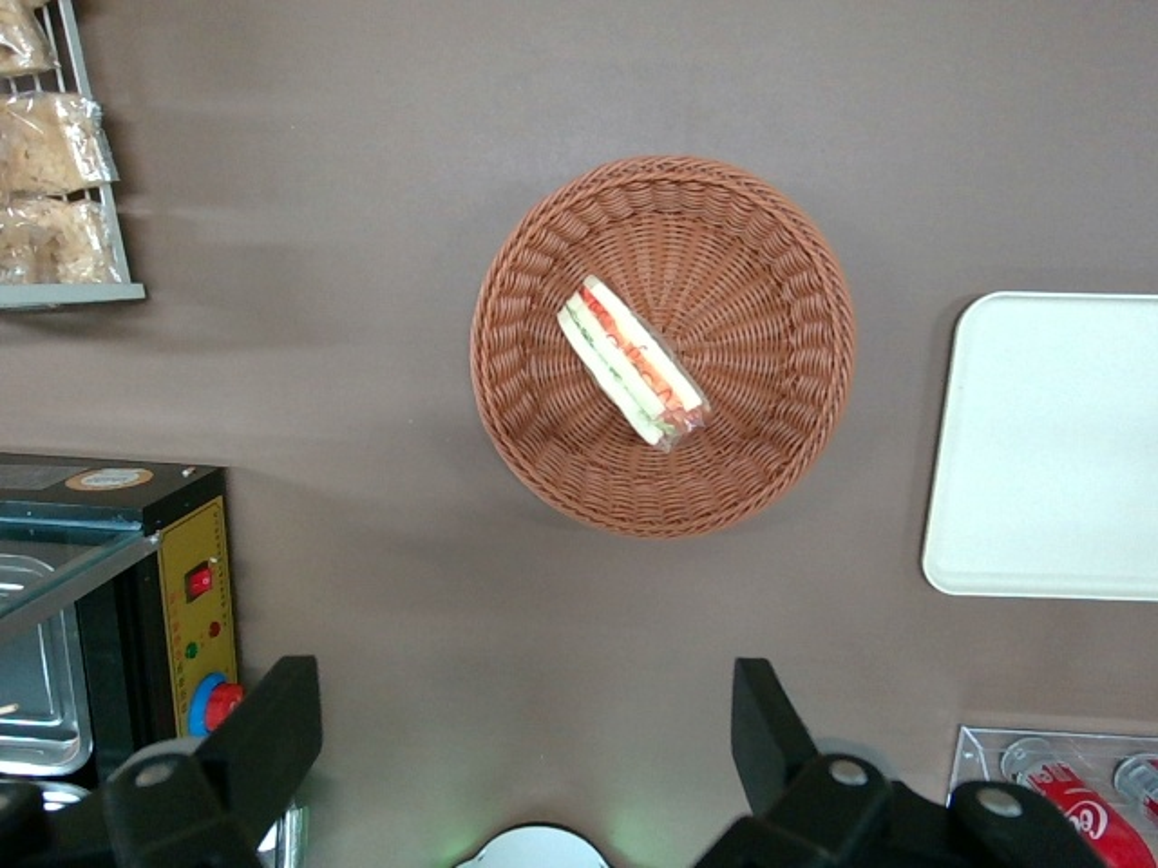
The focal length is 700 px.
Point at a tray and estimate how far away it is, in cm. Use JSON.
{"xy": [1043, 510], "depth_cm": 61.0}
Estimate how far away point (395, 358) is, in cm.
60.1
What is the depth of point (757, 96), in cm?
54.1
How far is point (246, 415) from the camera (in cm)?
61.7
